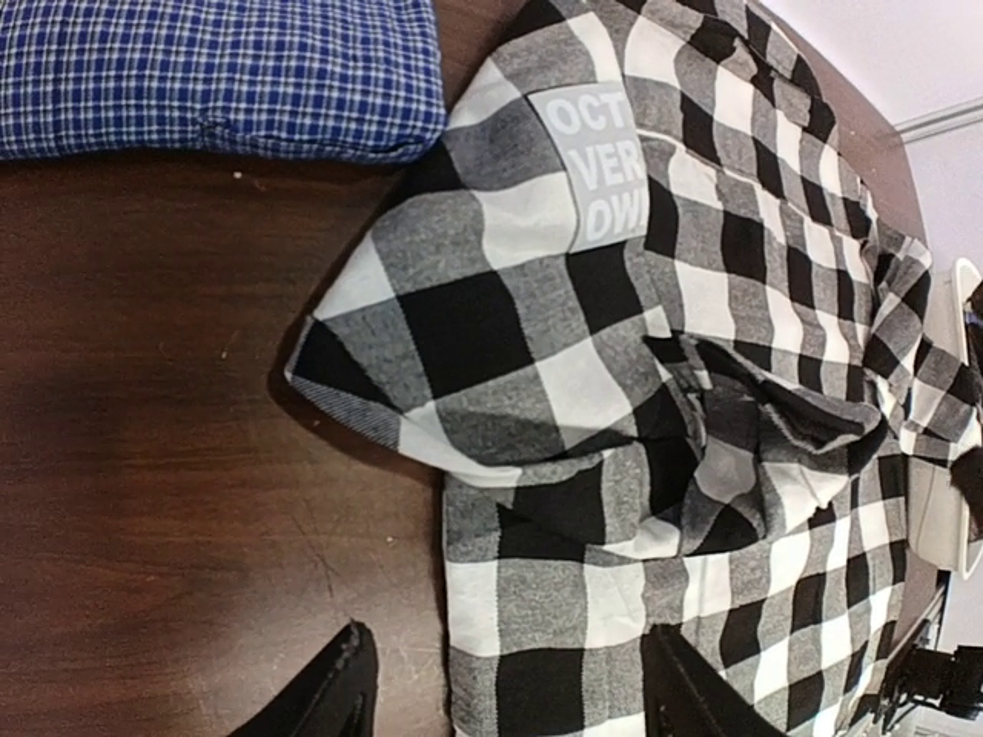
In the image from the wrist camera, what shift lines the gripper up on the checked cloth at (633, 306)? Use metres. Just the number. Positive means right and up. 0.055, 0.026
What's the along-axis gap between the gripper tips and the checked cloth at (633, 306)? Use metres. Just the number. 0.156
